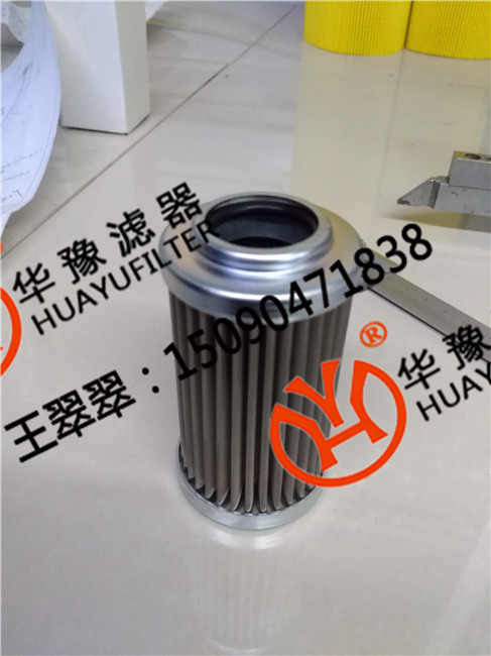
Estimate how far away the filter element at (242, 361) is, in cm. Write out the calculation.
Opposite edges: (258, 193), (275, 526)
Actual span ≈ 8.7 cm
Span in pixels = √((275 - 258)² + (526 - 193)²) = 333 px
Focal length ≈ 530 px
Distance = focal length · actual span / span in pixels = 530 · 8.7 / 333 = 13.8 cm
